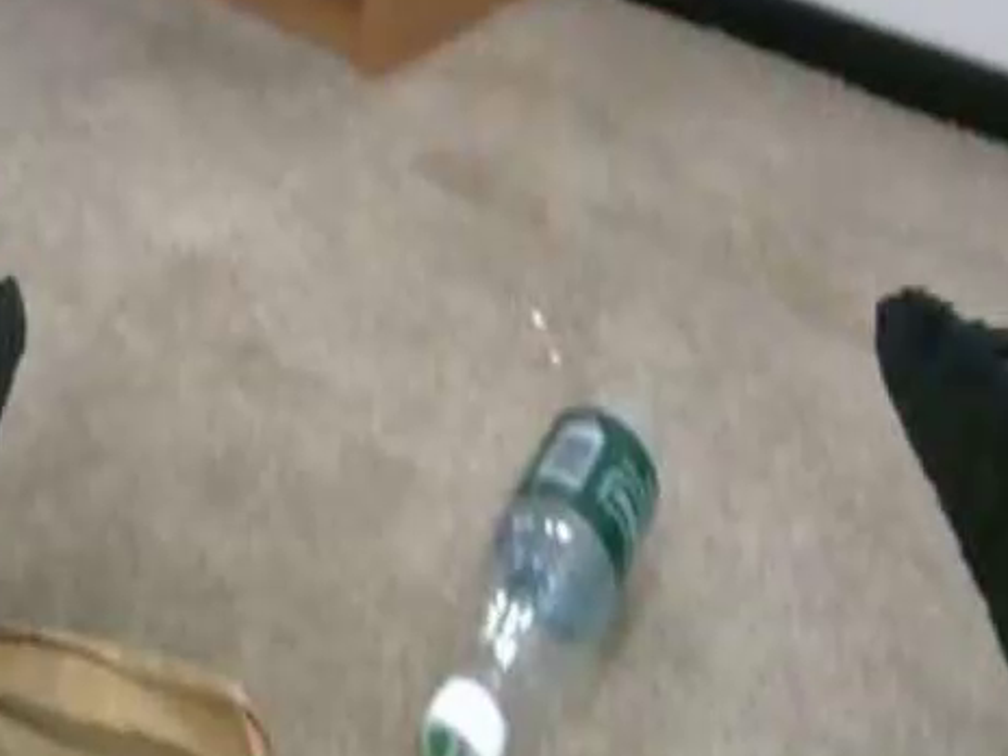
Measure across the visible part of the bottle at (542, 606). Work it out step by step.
True span ≈ 5.8 cm
Edges: (486, 585), (609, 633)
Span in the image = sqrt((609 - 486)^2 + (633 - 585)^2) = 132 px
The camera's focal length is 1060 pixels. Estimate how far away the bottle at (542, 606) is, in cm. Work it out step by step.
Distance = focal length * true span / span in the image = 1060 * 5.8 / 132 = 46.6 cm
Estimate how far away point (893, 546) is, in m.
0.556
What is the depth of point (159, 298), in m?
0.659
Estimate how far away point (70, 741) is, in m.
0.358
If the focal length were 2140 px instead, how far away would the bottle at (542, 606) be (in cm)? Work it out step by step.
Distance = focal length * true span / span in the image = 2140 * 5.8 / 132 = 94.0 cm
